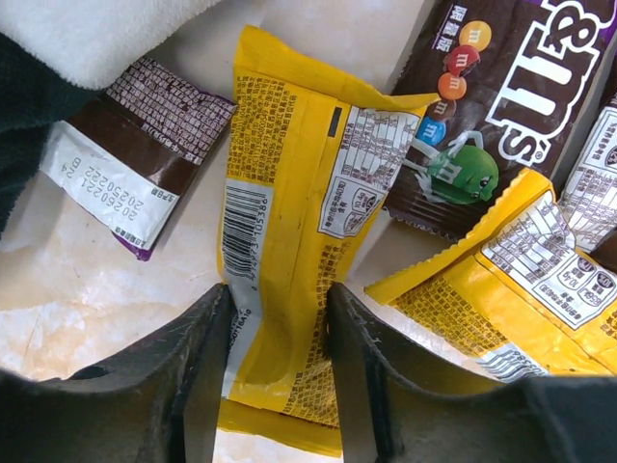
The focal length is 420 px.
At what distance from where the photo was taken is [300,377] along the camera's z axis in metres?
0.130

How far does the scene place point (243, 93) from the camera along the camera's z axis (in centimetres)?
12.9

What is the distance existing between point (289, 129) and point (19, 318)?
0.446 feet

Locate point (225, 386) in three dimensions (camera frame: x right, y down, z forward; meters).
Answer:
(-0.027, 0.050, 0.132)

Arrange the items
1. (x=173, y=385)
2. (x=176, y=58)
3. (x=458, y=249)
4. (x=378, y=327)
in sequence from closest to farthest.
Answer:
(x=173, y=385), (x=378, y=327), (x=458, y=249), (x=176, y=58)

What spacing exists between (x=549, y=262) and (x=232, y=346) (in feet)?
0.321

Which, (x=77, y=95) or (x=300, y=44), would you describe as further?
(x=300, y=44)

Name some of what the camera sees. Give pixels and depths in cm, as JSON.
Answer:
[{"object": "table", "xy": [74, 280], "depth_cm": 16.0}, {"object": "small brown bag", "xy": [142, 153], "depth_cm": 13.4}, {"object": "yellow bag", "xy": [286, 193], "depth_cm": 12.6}]

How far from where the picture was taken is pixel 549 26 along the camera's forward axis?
0.124m

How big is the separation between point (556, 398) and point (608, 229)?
12.6 cm

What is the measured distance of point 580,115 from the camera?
12.9 cm

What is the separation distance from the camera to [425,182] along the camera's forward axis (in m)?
0.139

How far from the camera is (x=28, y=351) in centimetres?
16.5

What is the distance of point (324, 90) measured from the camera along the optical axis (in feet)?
0.405

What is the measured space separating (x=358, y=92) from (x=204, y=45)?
0.059 m

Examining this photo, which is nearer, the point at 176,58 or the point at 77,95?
the point at 77,95

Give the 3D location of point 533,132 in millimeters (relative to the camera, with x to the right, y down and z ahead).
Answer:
(69, -30, 130)

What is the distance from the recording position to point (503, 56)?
12.6 centimetres
